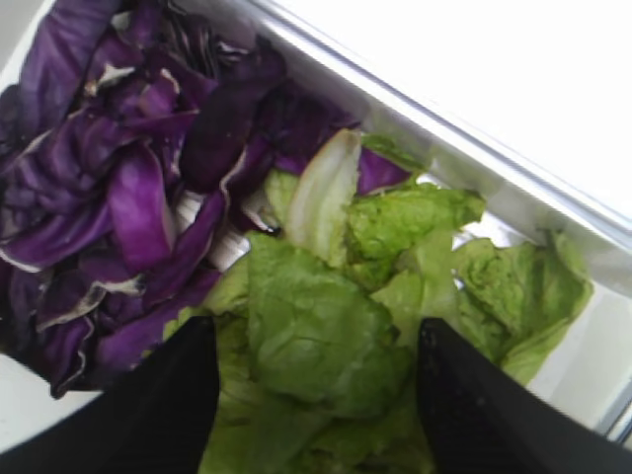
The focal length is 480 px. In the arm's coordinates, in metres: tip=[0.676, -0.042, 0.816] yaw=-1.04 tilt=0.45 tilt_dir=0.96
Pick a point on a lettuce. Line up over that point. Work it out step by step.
Lettuce: at (321, 331)
Going straight down, the gripper lands at: (317, 355)
Offset right in the picture ≈ 0.001 m
Offset up in the picture ≈ 0.006 m
Picture right, in the arm's axes = (cos(yaw), sin(yaw)) = (cos(-1.04), sin(-1.04)) = (0.506, -0.862)
Picture up, in the arm's axes = (-sin(yaw), cos(yaw)) = (0.862, 0.506)
Move = offset right × picture right + offset up × picture up = 0.001 × (0.506, -0.862) + 0.006 × (0.862, 0.506) = (0.006, 0.002) m
Goal = tip + move = (0.676, -0.042) + (0.006, 0.002) = (0.682, -0.040) m
Length of the move = √(0.006² + 0.002²) = 0.006 m
Lined up already (within 0.02 m)? 0.006 < 0.02, so yes
